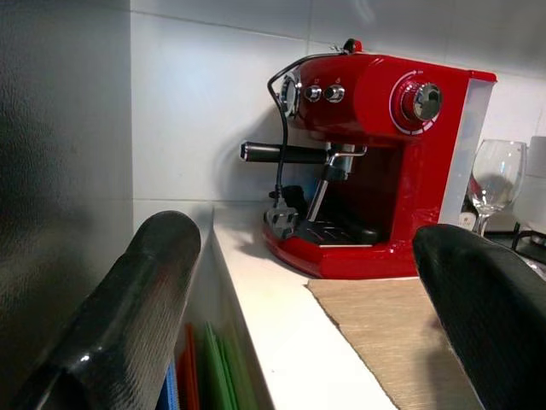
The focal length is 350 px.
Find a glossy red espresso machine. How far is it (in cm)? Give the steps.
Position in the image: (391, 119)
Endpoints: (323, 278), (384, 55)
Apparent span = √((384 − 323)² + (278 − 55)²) = 231 px
True span ≈ 26.5 cm
Distance = focal length × true span ÷ apparent span = 350 × 26.5 ÷ 231 = 40.2 cm
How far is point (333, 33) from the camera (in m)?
0.590
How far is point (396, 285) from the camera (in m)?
0.427
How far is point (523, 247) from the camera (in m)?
0.615
